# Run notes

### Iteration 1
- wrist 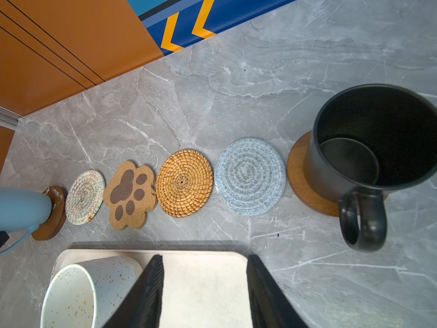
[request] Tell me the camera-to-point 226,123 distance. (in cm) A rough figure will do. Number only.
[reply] 32
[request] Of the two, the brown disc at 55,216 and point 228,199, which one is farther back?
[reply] brown disc at 55,216
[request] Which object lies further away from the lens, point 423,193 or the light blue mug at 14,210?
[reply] light blue mug at 14,210

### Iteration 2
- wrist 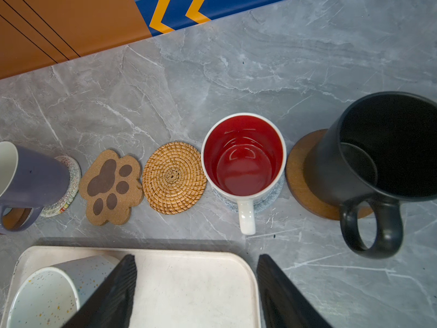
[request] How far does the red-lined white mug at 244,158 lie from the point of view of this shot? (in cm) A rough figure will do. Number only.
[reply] 27
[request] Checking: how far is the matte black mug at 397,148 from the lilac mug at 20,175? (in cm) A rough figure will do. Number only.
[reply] 45
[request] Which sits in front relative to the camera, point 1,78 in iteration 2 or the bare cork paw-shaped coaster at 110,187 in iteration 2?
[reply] bare cork paw-shaped coaster at 110,187 in iteration 2
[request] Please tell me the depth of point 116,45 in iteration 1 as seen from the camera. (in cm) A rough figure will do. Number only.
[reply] 42
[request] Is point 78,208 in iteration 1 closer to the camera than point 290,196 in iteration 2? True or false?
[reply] False.
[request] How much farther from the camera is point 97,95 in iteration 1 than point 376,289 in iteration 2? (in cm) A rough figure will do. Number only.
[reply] 24
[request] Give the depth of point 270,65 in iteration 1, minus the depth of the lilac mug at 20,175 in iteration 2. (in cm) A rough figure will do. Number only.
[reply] 9
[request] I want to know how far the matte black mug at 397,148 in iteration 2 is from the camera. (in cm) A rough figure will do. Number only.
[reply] 20
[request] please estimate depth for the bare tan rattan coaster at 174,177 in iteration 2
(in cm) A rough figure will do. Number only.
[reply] 28
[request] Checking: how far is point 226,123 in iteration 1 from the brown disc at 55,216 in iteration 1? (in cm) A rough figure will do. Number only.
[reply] 40
